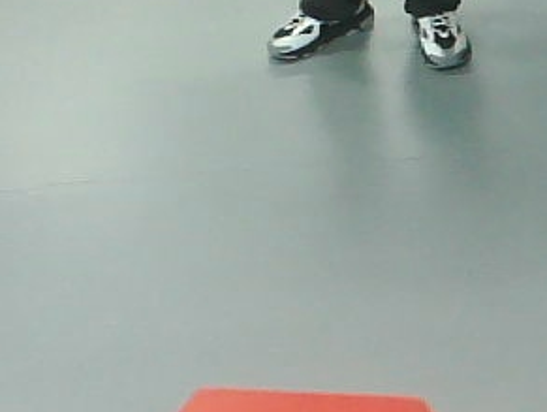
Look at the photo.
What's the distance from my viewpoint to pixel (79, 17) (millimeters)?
2446
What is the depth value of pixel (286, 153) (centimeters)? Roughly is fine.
186
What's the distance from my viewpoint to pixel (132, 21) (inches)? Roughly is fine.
94
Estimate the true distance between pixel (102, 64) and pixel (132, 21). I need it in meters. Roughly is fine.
0.21
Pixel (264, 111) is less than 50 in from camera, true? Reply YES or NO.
NO
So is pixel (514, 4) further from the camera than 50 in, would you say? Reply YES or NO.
YES
